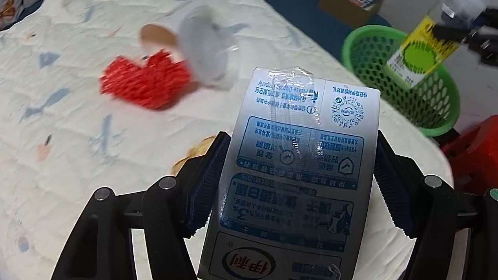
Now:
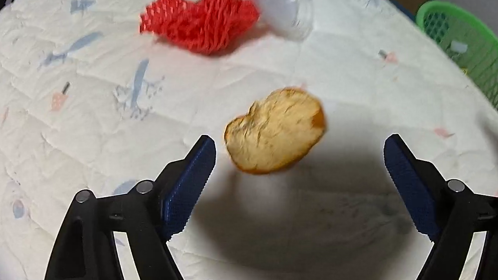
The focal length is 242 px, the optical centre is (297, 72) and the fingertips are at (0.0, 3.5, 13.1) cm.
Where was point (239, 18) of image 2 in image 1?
[175, 81]
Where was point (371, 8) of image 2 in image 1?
[293, 50]
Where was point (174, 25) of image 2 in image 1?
[127, 89]
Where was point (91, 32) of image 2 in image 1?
[61, 88]
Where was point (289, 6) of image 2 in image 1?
[217, 60]
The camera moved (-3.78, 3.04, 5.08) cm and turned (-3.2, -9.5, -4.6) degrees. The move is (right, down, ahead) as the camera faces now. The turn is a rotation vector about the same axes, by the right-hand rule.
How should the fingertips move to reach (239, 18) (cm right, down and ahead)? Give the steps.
Same point in image 1: (175, 81)
Lens distortion: large, but it mostly cancels out here
Corrected for the turn = (175, 81) rotated by (3.2, 9.5, 4.6) degrees = (222, 60)
Shift in y = 60 − 18 = 42 px
Pixels from centre = 60 − 72 = -12 px
Depth = (focal length × move down − pixels from centre × move ahead) ÷ shift = (242 × 3.04 − (-12) × 5.08) ÷ 42 = (735.68 − (-60.96)) ÷ 42 = 796.64 ÷ 42 = 19.0 cm
Right of the camera ≈ -4.8 cm
Down from the camera ≈ -4.4 cm
From the fingertips = (right, down, depth) − fingertips = (-4.8, -4.4, 19.0) − (0.0, 3.5, 13.1) = (-4.8, -7.9, 5.9) cm
Between the fingers? no
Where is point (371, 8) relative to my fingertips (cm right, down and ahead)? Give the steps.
Same point in image 1: (293, 50)
Lens distortion: too large to triangulate
Depth by eye ≈ 28.2 cm
Right of the camera ≈ 9.1 cm
Down from the camera ≈ -7.9 cm
From the fingertips = (right, down, depth) − fingertips = (9.1, -7.9, 28.2) − (0.0, 3.5, 13.1) = (9.1, -11.4, 15.1) cm
Between the fingers? no
